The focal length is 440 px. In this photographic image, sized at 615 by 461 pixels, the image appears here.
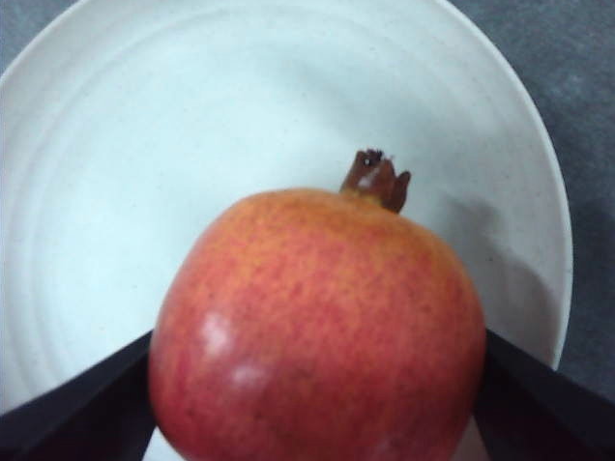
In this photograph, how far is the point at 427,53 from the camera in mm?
138

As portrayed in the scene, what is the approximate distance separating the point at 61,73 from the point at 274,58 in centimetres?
7.6

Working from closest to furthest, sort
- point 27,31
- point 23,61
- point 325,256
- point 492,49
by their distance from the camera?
1. point 325,256
2. point 492,49
3. point 23,61
4. point 27,31

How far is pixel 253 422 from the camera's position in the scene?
0.070 meters

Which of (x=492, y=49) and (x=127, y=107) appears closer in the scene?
(x=492, y=49)

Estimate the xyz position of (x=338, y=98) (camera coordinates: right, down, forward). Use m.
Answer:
(0.011, -0.047, 0.154)

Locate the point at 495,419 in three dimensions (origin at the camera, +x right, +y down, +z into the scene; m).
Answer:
(0.038, 0.039, 0.089)

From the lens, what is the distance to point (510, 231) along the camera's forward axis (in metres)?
0.126

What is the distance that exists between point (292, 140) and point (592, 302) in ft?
0.359

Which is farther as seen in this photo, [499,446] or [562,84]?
[562,84]

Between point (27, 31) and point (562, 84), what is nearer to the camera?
point (562, 84)

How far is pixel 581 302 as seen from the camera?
0.133 meters

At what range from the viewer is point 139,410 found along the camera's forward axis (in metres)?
0.090

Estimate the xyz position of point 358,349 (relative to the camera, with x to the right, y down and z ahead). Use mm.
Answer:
(8, 20, 72)

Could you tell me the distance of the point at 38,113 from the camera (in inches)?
6.28

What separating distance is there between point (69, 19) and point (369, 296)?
148 millimetres

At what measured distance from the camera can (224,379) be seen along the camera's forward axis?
7.2cm

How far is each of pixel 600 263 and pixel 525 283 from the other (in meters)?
0.032

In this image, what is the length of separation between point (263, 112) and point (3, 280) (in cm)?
11.1

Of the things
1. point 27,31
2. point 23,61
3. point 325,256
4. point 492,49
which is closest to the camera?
point 325,256

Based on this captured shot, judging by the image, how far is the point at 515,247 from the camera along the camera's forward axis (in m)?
0.125

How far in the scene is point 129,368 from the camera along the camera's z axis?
0.296ft
